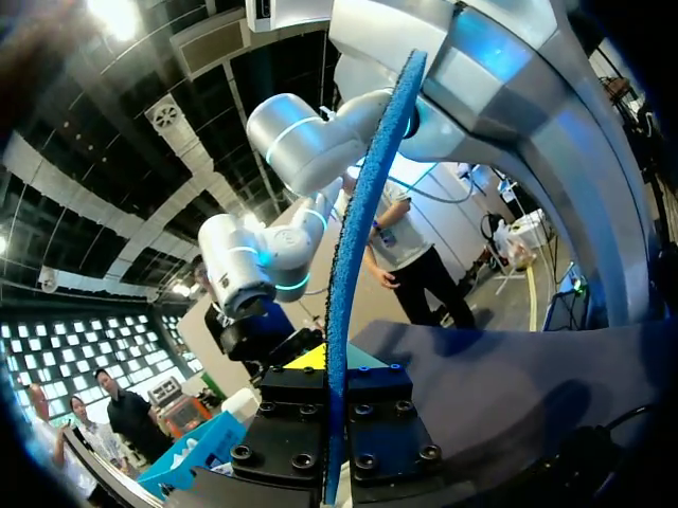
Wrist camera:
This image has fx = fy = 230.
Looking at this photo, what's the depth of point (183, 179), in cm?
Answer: 391.0 centimetres.
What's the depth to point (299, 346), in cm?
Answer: 27.4 centimetres.
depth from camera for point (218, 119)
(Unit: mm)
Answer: 3593 millimetres.
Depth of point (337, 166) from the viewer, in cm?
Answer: 34.0 centimetres.
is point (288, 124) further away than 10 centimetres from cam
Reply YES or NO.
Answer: YES.
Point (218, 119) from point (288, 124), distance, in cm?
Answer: 495.1 centimetres.
